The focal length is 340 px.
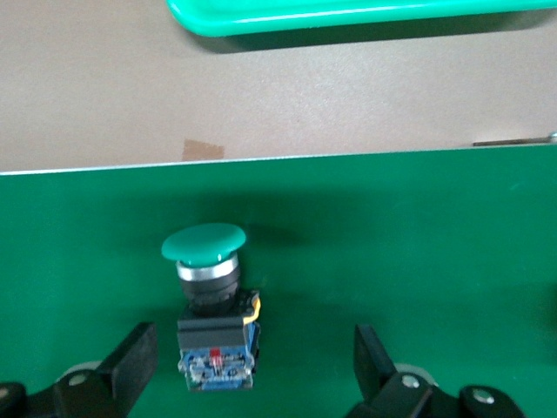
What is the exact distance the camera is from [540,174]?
6.34 inches

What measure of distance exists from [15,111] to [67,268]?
0.140 metres

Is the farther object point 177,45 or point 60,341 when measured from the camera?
point 177,45

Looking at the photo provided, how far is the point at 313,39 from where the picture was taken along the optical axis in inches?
8.71

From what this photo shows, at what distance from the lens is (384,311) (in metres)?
0.178

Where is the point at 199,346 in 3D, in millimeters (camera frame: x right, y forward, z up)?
(-37, 153, -62)

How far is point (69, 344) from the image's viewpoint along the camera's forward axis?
0.631ft

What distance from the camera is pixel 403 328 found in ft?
0.588

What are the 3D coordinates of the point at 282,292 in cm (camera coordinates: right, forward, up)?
(0.1, 17.9, -4.3)

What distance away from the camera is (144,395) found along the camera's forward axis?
19.5cm

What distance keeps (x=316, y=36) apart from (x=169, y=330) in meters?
0.204

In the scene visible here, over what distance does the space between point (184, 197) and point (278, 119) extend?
9.4cm

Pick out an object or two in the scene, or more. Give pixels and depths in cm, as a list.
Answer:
- green-capped button (212, 313): 15.7 cm

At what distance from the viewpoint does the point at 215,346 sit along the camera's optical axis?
0.153 metres

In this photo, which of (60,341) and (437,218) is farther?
(60,341)

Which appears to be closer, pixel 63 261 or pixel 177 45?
pixel 63 261

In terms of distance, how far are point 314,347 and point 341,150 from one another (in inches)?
5.07

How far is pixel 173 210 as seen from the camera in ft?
0.573
